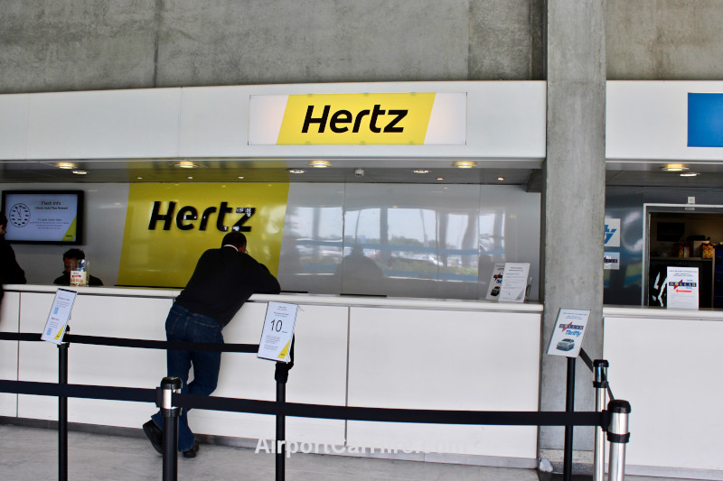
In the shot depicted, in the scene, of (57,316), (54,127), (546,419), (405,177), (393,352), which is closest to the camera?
(546,419)

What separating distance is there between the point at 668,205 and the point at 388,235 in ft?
9.78

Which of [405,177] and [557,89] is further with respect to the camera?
[405,177]

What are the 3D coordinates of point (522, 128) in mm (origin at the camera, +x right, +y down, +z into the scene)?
(1075, -747, 3793)

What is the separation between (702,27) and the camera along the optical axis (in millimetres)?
3988

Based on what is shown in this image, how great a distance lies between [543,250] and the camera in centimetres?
376

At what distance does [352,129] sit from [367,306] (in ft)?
4.10

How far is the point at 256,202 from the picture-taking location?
250 inches

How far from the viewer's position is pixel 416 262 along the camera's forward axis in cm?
605

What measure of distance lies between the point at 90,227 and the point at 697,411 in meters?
6.29

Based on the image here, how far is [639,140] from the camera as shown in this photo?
3715 millimetres

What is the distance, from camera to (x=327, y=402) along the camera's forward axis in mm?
3738

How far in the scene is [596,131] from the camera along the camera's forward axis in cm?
370

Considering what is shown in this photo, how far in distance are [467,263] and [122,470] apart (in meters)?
3.79

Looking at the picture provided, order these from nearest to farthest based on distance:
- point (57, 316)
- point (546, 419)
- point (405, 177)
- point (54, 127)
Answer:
1. point (546, 419)
2. point (57, 316)
3. point (54, 127)
4. point (405, 177)

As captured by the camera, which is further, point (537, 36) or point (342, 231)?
point (342, 231)

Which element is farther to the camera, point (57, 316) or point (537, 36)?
point (537, 36)

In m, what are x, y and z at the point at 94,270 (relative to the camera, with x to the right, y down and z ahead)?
(-3.14, 0.35, 6.70)

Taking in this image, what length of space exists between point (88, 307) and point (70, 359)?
39 cm

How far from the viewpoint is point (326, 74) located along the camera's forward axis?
4.23 metres

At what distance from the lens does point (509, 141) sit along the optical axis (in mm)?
3807

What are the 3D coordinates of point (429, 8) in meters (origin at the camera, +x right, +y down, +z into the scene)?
(0.50, -1.69, 4.15)

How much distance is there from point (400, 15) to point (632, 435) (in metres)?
3.24
